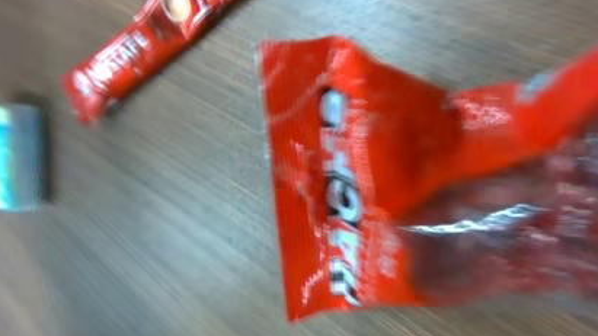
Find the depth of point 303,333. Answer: 23.0 centimeters, roughly.
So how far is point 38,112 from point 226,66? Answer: Estimated: 17.4 centimeters.
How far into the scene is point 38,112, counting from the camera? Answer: 33.8 centimeters from the camera.
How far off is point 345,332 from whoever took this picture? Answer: I'd say 21.7 centimeters.
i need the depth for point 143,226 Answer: Approximately 29.0 centimeters.
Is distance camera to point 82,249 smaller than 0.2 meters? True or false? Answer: false
